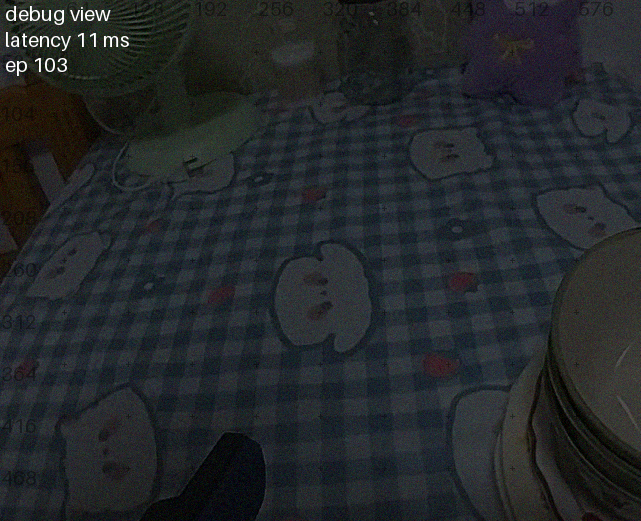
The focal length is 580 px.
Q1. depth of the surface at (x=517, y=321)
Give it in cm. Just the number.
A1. 36.9

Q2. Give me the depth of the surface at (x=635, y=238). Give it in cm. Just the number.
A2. 21.7

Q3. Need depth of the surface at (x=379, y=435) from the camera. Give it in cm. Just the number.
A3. 32.3

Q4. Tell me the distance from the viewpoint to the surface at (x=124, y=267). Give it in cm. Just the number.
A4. 50.6

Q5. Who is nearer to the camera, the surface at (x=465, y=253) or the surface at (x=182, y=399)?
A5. surface at (x=182, y=399)

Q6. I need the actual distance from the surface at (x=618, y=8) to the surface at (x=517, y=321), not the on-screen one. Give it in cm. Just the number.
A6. 51.9

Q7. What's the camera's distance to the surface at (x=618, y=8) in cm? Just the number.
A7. 62.9

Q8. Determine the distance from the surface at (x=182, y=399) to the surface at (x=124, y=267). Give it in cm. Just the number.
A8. 17.8

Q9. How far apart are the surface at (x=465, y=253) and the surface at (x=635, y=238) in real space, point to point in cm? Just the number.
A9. 21.6

